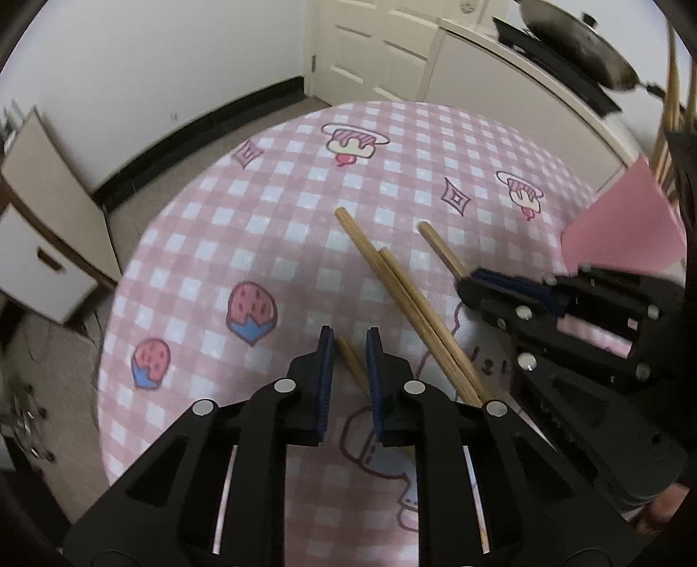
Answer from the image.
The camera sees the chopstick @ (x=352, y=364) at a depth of 4.8 inches.
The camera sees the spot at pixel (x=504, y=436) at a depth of 2.1 inches.
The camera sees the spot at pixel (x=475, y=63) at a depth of 12.8 inches.
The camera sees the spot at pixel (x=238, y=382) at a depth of 4.4 inches.
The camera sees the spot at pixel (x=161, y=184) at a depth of 39.3 inches.
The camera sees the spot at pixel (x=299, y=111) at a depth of 51.5 inches.
